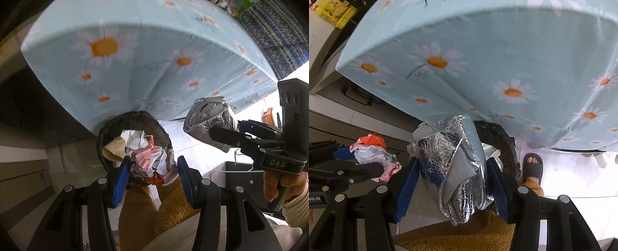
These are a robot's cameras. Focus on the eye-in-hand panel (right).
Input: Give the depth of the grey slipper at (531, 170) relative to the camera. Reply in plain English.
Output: The camera is 74.6 cm from the grey slipper at (531, 170).
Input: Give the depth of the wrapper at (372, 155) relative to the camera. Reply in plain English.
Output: The camera is 18.1 cm from the wrapper at (372, 155).
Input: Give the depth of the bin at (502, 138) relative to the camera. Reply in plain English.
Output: The camera is 37.4 cm from the bin at (502, 138).
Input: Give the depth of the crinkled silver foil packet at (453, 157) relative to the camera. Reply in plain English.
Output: The camera is 10.1 cm from the crinkled silver foil packet at (453, 157).
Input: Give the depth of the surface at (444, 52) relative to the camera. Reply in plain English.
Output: The camera is 12.8 cm from the surface at (444, 52).
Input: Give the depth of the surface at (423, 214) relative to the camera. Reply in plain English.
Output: The camera is 99.6 cm from the surface at (423, 214).
